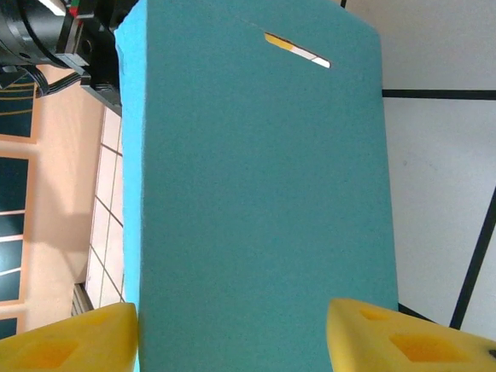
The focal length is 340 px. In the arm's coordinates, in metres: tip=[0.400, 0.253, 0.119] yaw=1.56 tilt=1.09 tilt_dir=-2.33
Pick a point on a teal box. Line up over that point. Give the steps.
Teal box: at (257, 206)
Where the gripper would land: (231, 318)
Gap right in the picture ≈ 0.002 m
Gap up in the picture ≈ 0.032 m
Picture right, in the arm's axes = (cos(yaw), sin(yaw)) = (cos(1.56), sin(1.56)) = (0.011, 1.000)
Picture up, in the arm's axes = (-sin(yaw), cos(yaw)) = (-1.000, 0.011)
Move = gap right × picture right + gap up × picture up = 0.002 × (0.011, 1.000) + 0.032 × (-1.000, 0.011) = (-0.032, 0.002) m
Target = tip + move = (0.400, 0.253) + (-0.032, 0.002) = (0.368, 0.255) m
Distance to move = √((-0.032)² + 0.002²) = 0.032 m
Lined up to begin with (within 0.02 m)? 0.032 ≥ 0.02, so no
